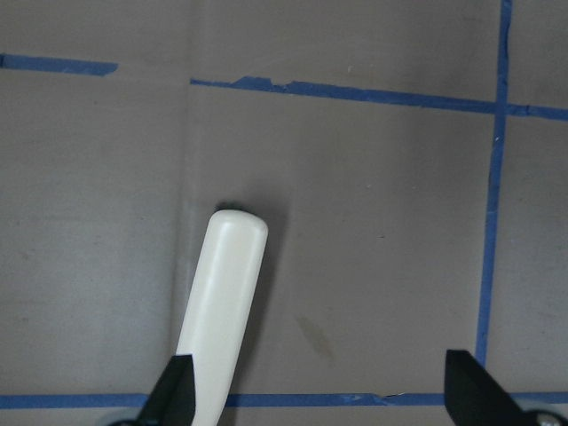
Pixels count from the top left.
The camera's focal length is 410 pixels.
**Question:** Is it more than 10 centimetres from the camera to the spot at <172, 63>? (Y/N)
**Answer:** Y

**Question:** Say the depth of the spot at <287, 351>.
**Answer:** It's 32.5 centimetres away.

**Question:** How far apart are the spot at <180, 390> and the spot at <326, 187> in real space, point to point?
**Answer:** That's roughly 22.3 centimetres.

**Question:** Is the distance from the camera to the spot at <326, 187> greater than the distance to the spot at <180, 390>? (Y/N)
**Answer:** Y

**Question:** How far is the spot at <331, 242> from where the picture was taken?
**Answer:** The depth is 32.8 centimetres.

**Question:** The spot at <43, 212> from the spot at <287, 351>, distance?
**Answer:** ~21.0 centimetres

